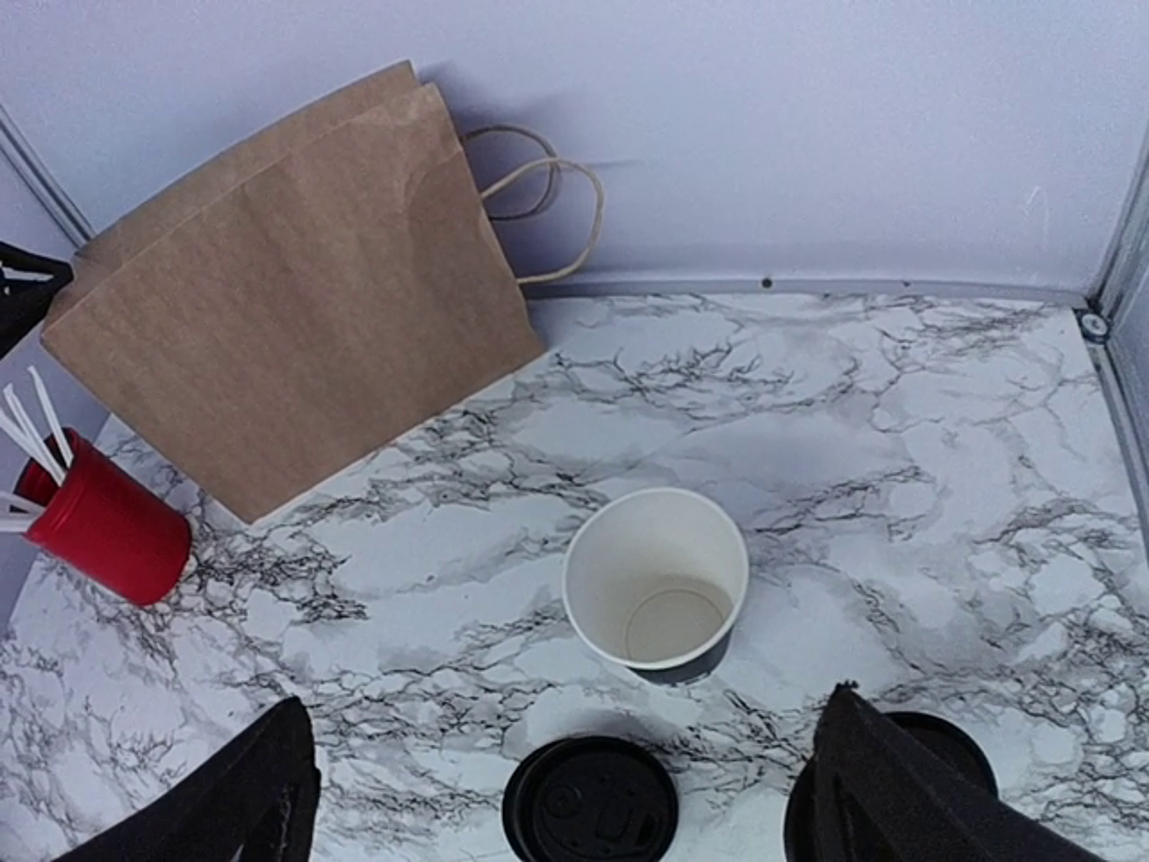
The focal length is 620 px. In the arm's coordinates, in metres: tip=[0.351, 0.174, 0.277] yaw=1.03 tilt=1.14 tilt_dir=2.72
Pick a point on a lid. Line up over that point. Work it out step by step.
Lid: at (587, 798)
Where the gripper would land: (686, 805)
Offset right in the picture: about -0.049 m
Offset up in the picture: about 0.006 m
Picture right, in the arm's axes = (cos(yaw), sin(yaw)) = (cos(1.03), sin(1.03)) = (0.515, 0.857)
Picture up, in the arm's axes = (-sin(yaw), cos(yaw)) = (-0.857, 0.515)
Move = offset right * picture right + offset up * picture up = -0.049 * (0.515, 0.857) + 0.006 * (-0.857, 0.515) = (-0.030, -0.039) m
Goal = tip + move = (0.351, 0.174) + (-0.030, -0.039) = (0.321, 0.135) m
Distance to move = sqrt((-0.030)^2 + (-0.039)^2) = 0.049 m
Lined up before the move (within 0.02 m)? 0.049 >= 0.02, so no
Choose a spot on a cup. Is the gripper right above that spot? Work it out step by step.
Cup: at (656, 579)
Where the gripper would land: (686, 805)
Offset right in the picture: about -0.005 m
Offset up in the picture: about 0.133 m
Picture right, in the arm's axes = (cos(yaw), sin(yaw)) = (cos(1.03), sin(1.03)) = (0.515, 0.857)
Picture up, in the arm's axes = (-sin(yaw), cos(yaw)) = (-0.857, 0.515)
Move = offset right * picture right + offset up * picture up = -0.005 * (0.515, 0.857) + 0.133 * (-0.857, 0.515) = (-0.117, 0.064) m
Goal = tip + move = (0.351, 0.174) + (-0.117, 0.064) = (0.234, 0.238) m
Distance to move = sqrt((-0.117)^2 + 0.064^2) = 0.133 m
Lined up (within 0.02 m)? 0.133 >= 0.02, so no
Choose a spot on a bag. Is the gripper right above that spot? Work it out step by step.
Bag: at (313, 295)
Where the gripper would land: (686, 805)
Offset right in the picture: about -0.200 m
Offset up in the picture: about 0.298 m
Picture right, in the arm's axes = (cos(yaw), sin(yaw)) = (cos(1.03), sin(1.03)) = (0.515, 0.857)
Picture up, in the arm's axes = (-sin(yaw), cos(yaw)) = (-0.857, 0.515)
Move = offset right * picture right + offset up * picture up = -0.200 * (0.515, 0.857) + 0.298 * (-0.857, 0.515) = (-0.358, -0.018) m
Goal = tip + move = (0.351, 0.174) + (-0.358, -0.018) = (-0.007, 0.156) m
Distance to move = sqrt((-0.358)^2 + (-0.018)^2) = 0.358 m
Lined up (within 0.02 m)? 0.358 >= 0.02, so no
